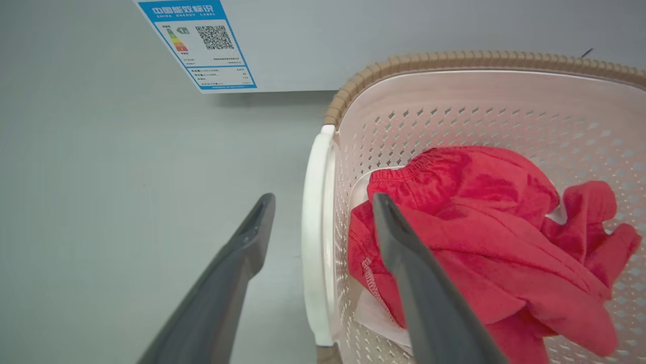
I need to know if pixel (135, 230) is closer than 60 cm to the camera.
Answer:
yes
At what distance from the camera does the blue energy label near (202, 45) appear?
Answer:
approx. 23.1 cm
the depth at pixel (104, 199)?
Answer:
approx. 28.1 cm
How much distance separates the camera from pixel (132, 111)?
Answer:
approx. 31.7 cm
